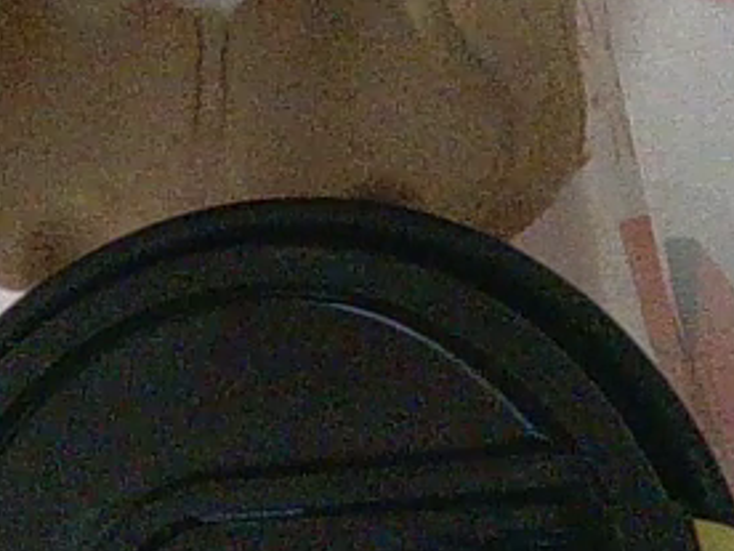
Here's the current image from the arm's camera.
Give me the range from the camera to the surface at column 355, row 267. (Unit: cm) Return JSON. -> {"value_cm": 9.2}
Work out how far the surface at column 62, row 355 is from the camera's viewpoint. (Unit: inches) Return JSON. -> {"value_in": 3.5}
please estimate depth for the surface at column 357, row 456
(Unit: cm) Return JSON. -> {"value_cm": 8.9}
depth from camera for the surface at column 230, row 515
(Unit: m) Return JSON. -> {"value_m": 0.087}
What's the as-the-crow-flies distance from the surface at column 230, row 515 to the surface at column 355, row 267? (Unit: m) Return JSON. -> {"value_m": 0.023}
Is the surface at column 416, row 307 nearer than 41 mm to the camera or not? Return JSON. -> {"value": false}
